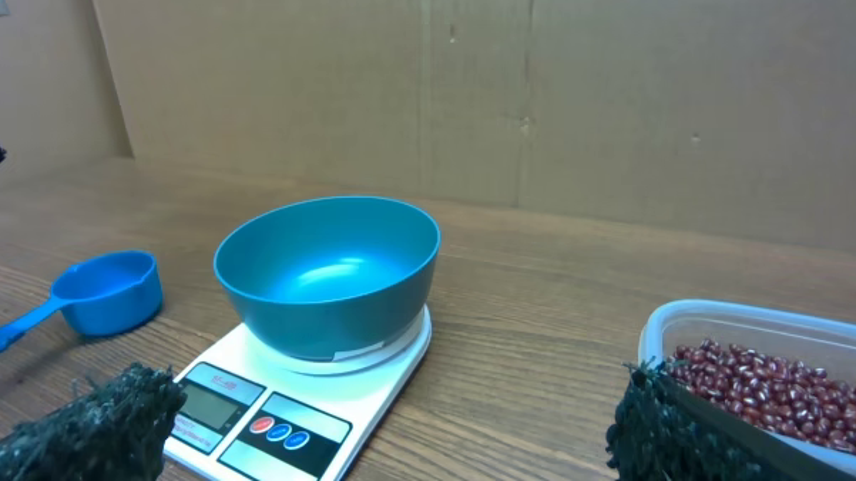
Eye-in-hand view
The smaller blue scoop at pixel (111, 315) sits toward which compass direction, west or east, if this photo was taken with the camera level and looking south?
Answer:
east
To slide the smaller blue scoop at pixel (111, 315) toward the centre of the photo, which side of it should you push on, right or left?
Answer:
left
